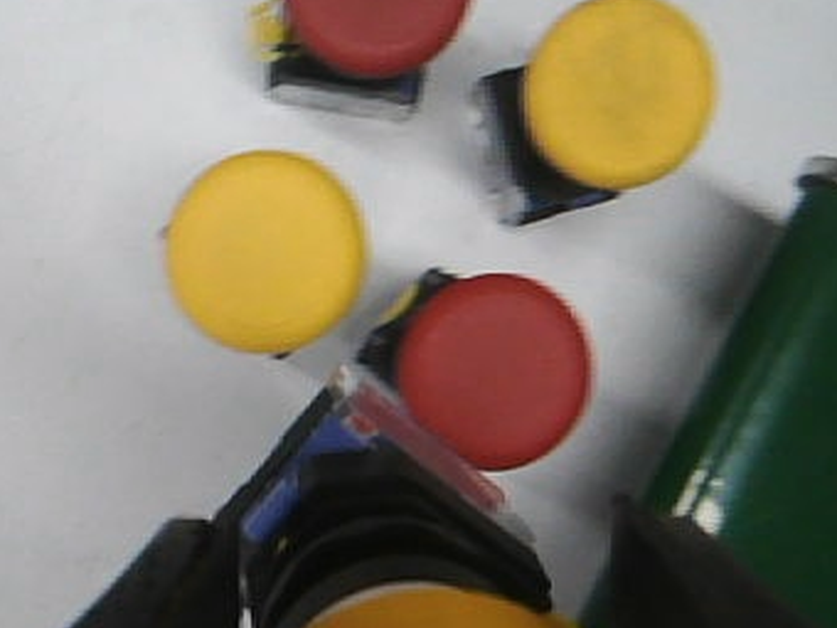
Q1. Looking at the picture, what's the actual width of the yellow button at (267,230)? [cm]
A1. 3.6 cm.

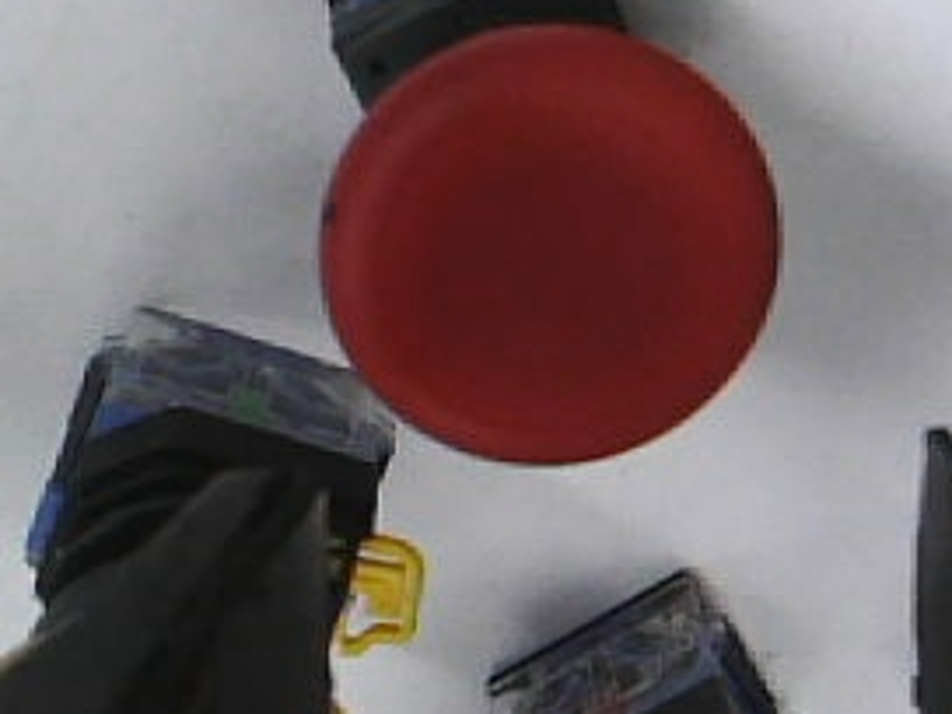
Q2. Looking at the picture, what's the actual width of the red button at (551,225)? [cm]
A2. 3.8 cm.

